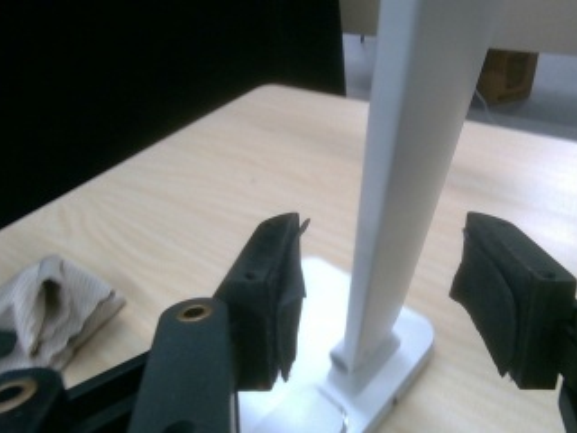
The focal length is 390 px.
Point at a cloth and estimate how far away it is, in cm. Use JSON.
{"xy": [54, 304], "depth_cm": 26.8}
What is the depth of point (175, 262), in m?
0.34
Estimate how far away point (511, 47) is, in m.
1.45
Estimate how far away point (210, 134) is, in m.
0.51
